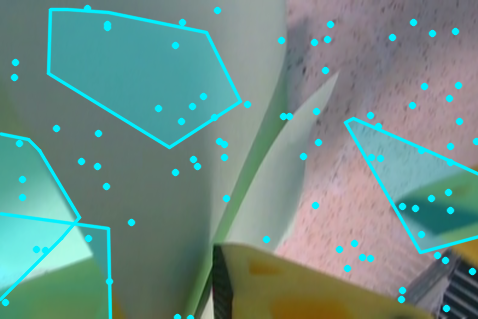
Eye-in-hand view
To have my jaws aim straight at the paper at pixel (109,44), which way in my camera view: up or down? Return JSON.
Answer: {"answer": "up"}
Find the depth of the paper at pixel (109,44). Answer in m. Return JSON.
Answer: {"answer_m": 0.096}
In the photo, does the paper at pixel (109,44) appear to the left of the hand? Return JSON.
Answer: {"answer": true}
